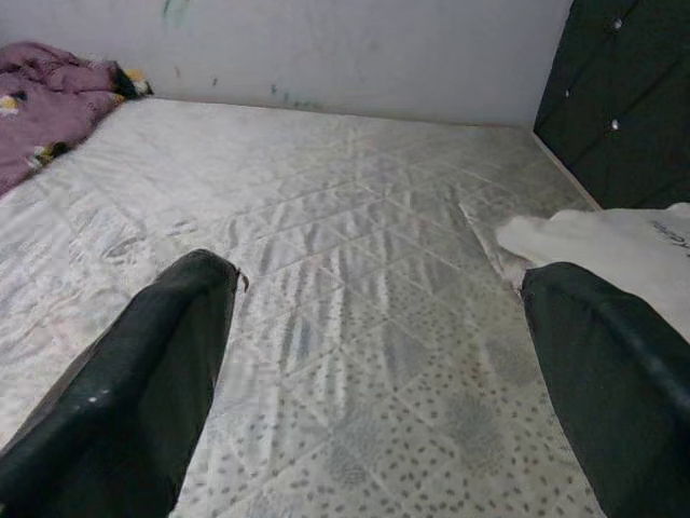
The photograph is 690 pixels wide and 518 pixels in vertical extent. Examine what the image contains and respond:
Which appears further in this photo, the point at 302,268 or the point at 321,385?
the point at 302,268

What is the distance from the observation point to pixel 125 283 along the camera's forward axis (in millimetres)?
690

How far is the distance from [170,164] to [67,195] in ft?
0.759

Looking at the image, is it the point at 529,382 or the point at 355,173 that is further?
the point at 355,173

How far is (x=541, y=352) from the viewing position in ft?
0.317

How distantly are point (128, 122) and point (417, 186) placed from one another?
0.834 metres

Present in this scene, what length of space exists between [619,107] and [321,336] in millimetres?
848

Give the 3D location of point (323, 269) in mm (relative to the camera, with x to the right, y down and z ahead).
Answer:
(-34, 24, 752)

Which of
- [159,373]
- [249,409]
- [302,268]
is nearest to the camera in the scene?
[159,373]

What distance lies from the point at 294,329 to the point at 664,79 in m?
0.839

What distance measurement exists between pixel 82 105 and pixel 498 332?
123.3 centimetres

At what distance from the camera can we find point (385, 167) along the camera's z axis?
43.58 inches

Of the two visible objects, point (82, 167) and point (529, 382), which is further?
point (82, 167)

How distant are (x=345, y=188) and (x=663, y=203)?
0.623 meters

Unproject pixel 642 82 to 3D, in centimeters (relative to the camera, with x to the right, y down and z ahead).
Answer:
(61.1, -35.3, 90.1)

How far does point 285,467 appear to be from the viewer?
0.467 m

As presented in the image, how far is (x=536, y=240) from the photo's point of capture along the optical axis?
2.248 feet

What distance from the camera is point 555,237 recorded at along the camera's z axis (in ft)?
2.191

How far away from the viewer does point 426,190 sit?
102.2cm

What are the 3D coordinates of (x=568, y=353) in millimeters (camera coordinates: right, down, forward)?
(43, 19, 84)

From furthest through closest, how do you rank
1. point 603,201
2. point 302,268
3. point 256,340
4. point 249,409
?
point 603,201
point 302,268
point 256,340
point 249,409

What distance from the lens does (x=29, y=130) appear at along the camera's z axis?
1077 millimetres

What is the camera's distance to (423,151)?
1.210m
